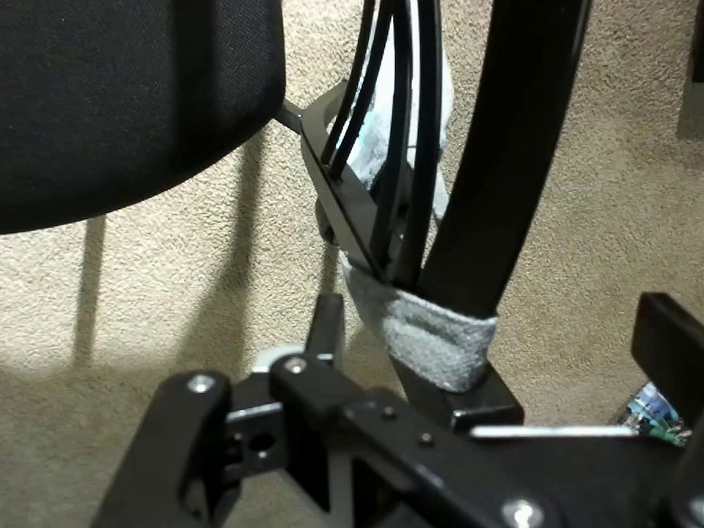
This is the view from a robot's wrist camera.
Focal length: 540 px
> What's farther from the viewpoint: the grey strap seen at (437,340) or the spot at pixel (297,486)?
grey strap seen at (437,340)
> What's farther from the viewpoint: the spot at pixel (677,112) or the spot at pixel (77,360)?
spot at pixel (77,360)
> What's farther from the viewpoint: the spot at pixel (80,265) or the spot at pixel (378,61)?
spot at pixel (80,265)
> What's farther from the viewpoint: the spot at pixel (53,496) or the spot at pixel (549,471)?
spot at pixel (53,496)
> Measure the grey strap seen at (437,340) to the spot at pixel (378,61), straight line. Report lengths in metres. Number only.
0.205
